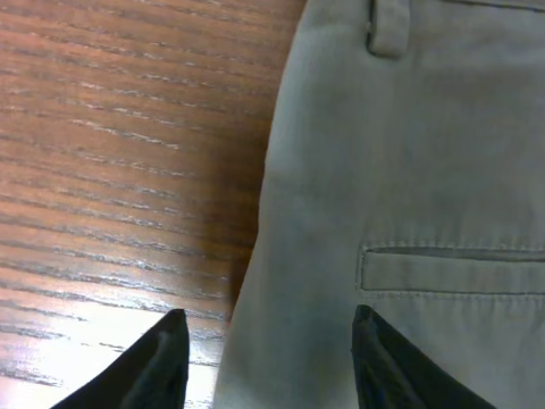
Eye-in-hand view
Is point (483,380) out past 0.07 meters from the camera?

Yes.

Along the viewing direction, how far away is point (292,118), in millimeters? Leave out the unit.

113

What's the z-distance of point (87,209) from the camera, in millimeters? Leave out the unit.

120

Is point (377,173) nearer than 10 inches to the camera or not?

Yes.

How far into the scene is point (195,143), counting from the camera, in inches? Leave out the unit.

4.9

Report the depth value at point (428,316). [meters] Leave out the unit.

0.117

